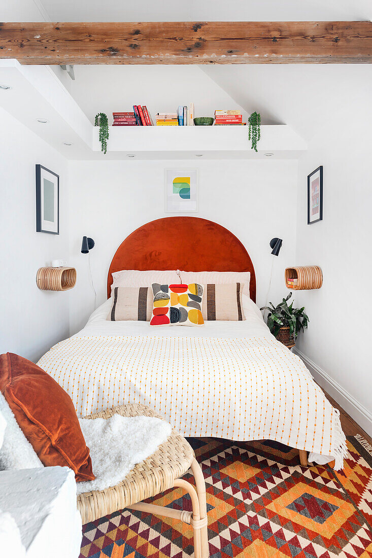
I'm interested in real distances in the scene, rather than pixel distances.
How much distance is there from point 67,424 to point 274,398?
3.59 ft

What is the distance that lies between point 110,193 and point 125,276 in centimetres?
100

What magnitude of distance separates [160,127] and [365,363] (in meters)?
2.75

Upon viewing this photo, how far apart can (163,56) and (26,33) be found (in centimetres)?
74

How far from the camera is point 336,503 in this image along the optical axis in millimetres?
1591

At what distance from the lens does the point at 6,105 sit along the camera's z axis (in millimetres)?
2330

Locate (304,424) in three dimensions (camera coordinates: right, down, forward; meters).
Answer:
(0.61, 0.75, 1.75)

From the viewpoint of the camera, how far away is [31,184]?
9.27 feet

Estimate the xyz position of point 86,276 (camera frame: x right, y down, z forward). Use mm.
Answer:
(-1112, -31, 3816)

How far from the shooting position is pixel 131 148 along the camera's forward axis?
134 inches

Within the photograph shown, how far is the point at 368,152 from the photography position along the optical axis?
2.23 meters

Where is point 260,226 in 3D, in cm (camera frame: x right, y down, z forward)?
(82, -58, 378)

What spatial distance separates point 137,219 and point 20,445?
121 inches

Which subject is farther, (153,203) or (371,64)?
(153,203)

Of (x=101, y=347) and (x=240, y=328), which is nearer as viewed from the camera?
(x=101, y=347)

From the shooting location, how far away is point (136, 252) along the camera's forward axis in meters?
3.77

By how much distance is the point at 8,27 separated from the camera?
1826 mm

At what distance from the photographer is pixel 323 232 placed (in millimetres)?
2982

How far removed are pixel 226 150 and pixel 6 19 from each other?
2.00m

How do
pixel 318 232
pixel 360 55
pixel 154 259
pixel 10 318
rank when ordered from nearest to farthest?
pixel 360 55, pixel 10 318, pixel 318 232, pixel 154 259

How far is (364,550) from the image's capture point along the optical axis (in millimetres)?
1346

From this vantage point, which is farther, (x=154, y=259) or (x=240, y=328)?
(x=154, y=259)

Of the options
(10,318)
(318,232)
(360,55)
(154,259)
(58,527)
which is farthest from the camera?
(154,259)
